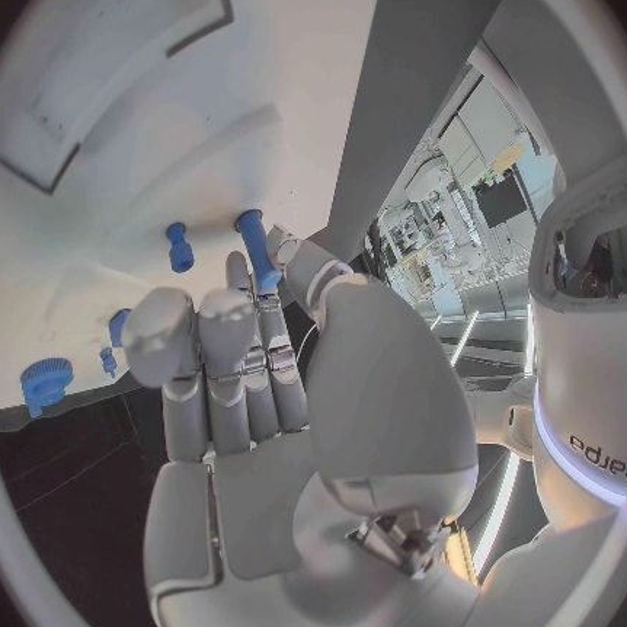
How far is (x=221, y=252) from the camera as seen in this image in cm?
15.1

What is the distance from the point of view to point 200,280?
6.46 inches

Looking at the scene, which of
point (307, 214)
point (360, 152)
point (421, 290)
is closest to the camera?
point (360, 152)

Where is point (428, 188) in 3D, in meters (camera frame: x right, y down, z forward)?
(1.438, -1.260, 2.023)

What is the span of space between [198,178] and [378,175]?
0.193 metres

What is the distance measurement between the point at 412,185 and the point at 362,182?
8.213ft

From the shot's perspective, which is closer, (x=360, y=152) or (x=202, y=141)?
(x=202, y=141)

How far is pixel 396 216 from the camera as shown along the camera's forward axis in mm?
2842

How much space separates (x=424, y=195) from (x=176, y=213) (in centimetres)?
279.5

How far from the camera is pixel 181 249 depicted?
91mm

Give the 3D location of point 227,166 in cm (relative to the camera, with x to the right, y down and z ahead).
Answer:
(-4.5, -6.2, 8.6)

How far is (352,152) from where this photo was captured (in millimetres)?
139

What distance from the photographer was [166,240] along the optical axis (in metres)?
0.098

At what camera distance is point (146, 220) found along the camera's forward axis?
77 millimetres

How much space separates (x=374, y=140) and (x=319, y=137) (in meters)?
0.063

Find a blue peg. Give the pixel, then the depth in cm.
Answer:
(256, 250), 12.3 cm

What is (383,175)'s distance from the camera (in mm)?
203

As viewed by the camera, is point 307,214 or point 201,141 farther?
point 307,214
